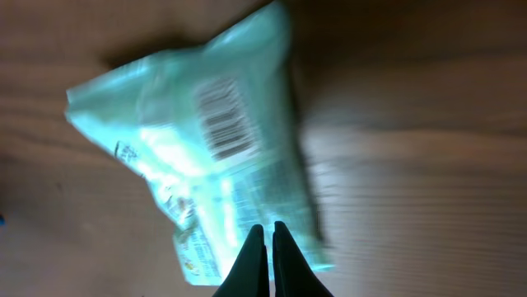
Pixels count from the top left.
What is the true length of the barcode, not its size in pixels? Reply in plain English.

Probably 2.8 cm.

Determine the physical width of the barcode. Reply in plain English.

Looks like 1.6 cm.

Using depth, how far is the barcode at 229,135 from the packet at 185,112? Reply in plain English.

My estimate is 1.8 cm.

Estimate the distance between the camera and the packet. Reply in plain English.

The packet sits about 9.7 cm away.

